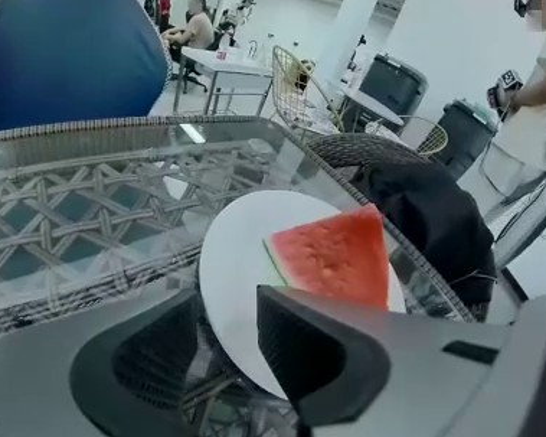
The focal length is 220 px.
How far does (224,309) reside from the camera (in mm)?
115

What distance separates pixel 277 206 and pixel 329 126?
1026 mm

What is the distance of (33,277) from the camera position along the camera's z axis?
0.080 metres

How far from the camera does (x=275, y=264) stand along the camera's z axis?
14.8cm

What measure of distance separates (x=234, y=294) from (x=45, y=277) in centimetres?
11.3

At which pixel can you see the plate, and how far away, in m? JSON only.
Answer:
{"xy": [232, 257], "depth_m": 0.135}

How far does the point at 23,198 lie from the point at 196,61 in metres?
1.552

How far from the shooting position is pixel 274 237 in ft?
0.485

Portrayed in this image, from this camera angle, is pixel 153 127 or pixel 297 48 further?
pixel 297 48

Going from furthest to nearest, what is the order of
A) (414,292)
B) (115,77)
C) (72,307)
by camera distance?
(115,77)
(414,292)
(72,307)

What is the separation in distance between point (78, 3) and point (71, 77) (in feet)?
0.524

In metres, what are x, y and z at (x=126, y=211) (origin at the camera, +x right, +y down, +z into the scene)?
(-0.106, -0.002, 0.136)

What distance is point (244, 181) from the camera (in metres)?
0.208

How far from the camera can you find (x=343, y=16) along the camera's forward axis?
160.1cm

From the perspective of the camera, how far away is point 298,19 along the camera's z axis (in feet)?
13.106

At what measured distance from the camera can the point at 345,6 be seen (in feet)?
5.075

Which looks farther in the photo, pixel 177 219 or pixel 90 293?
pixel 177 219

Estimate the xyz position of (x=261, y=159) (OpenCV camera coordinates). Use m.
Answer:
(-0.012, -0.067, 0.243)

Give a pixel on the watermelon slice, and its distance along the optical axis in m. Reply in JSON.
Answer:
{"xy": [337, 257], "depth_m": 0.124}
